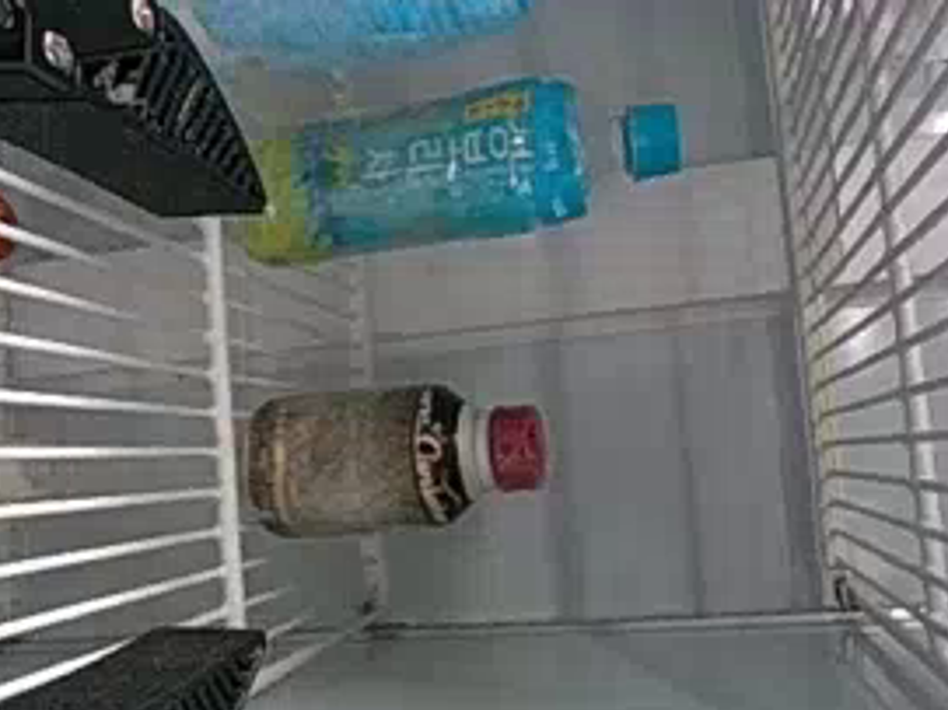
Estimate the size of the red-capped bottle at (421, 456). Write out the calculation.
True size ~ 13.2 cm
Endpoints: (248, 469), (548, 447)
Apparent size = sqrt((548 - 248)**2 + (469 - 447)**2) = 301 px
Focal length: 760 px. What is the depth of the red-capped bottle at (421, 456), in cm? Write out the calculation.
Distance from the camera = focal length * true size / apparent size = 760 * 13.2 / 301 = 33.3 cm
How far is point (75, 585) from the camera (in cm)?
52.9
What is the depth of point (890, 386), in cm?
45.2
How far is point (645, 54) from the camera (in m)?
0.500
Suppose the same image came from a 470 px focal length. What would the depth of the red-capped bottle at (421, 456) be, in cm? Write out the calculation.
Distance from the camera = focal length * true size / apparent size = 470 * 13.2 / 301 = 20.6 cm
